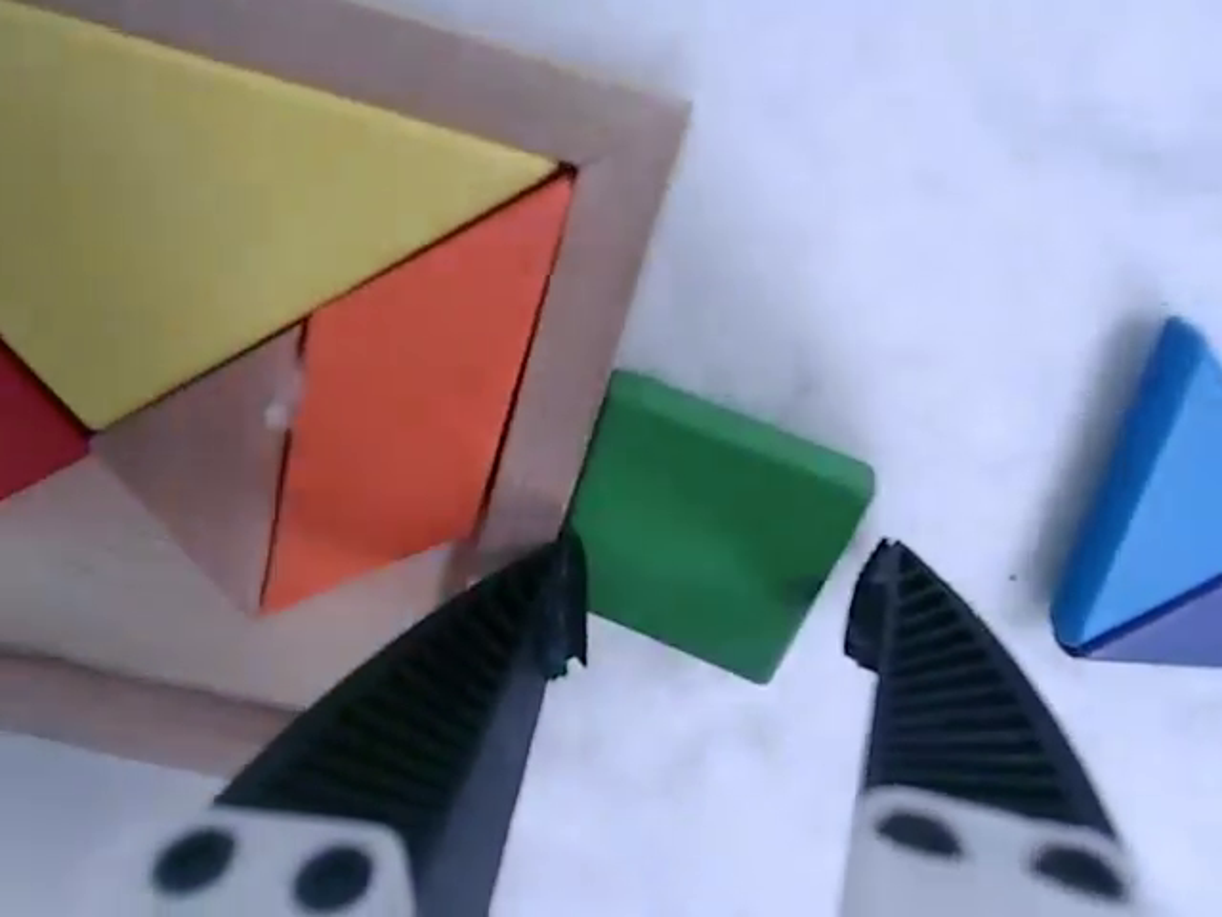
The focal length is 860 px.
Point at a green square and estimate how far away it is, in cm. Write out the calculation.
Pixel: (718, 516)
Edge pixels: (581, 478), (825, 578)
Size in the image = √((825 - 581)² + (578 - 478)²) = 264 px
Actual size ≈ 3.9 cm
Depth = focal length × actual size / size in the image = 860 × 3.9 / 264 = 12.7 cm
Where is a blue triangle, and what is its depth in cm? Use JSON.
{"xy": [1146, 516], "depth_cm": 12.1}
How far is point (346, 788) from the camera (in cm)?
8.5
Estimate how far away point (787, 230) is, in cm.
11.2
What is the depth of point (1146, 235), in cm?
11.0
